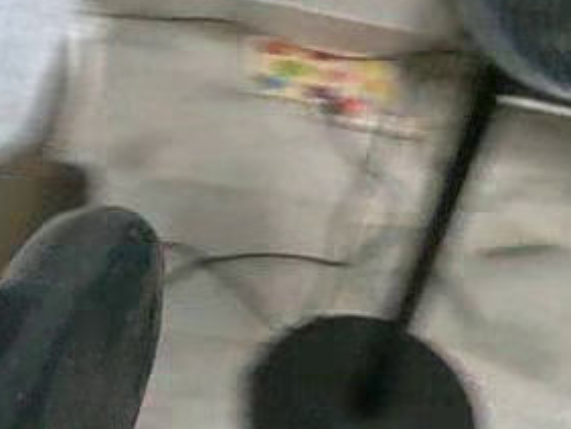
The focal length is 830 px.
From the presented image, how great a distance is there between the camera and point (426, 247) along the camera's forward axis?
0.799 m

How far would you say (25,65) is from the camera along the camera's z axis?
28.9 centimetres

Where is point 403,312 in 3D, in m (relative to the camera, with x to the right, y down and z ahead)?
(0.125, 0.103, 0.854)

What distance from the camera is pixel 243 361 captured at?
3.343ft

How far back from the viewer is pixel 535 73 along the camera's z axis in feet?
1.760

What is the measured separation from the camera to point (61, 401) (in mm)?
71

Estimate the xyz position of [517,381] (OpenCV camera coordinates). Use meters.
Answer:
(0.310, 0.224, 1.077)

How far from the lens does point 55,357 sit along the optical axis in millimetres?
70

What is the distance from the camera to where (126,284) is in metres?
0.089

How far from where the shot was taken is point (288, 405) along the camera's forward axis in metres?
0.959

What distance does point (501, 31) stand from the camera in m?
0.524

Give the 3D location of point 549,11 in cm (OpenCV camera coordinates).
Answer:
(17.2, -13.2, 52.3)
